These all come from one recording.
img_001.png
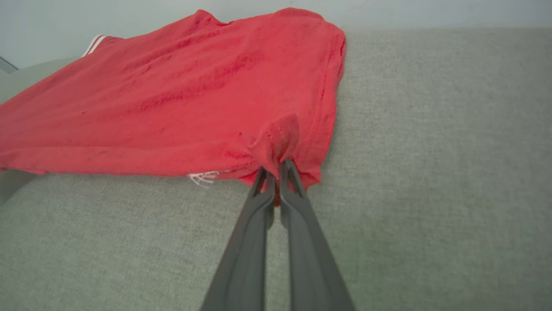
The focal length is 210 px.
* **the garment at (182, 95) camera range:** 21 cm.
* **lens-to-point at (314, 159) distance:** 15 cm.
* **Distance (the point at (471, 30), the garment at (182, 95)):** 32 cm.
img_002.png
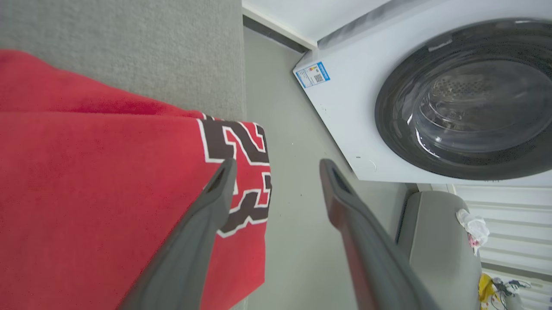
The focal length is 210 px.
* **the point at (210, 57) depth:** 20 cm.
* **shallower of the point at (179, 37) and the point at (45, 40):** The point at (45, 40).
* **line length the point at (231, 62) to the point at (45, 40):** 14 cm.
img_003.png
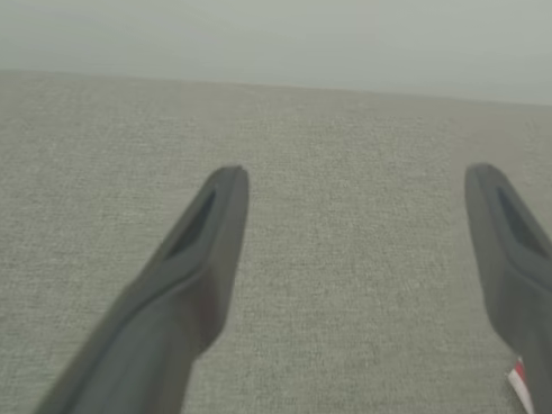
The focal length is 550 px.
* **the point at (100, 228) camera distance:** 30 cm.
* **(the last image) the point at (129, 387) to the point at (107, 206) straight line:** 26 cm.
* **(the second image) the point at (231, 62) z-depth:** 22 cm.
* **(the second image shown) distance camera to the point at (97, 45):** 12 cm.
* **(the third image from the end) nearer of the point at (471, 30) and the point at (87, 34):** The point at (471, 30).
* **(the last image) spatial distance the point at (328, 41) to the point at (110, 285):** 43 cm.
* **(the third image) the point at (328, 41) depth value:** 61 cm.
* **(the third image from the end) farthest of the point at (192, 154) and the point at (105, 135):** The point at (105, 135).
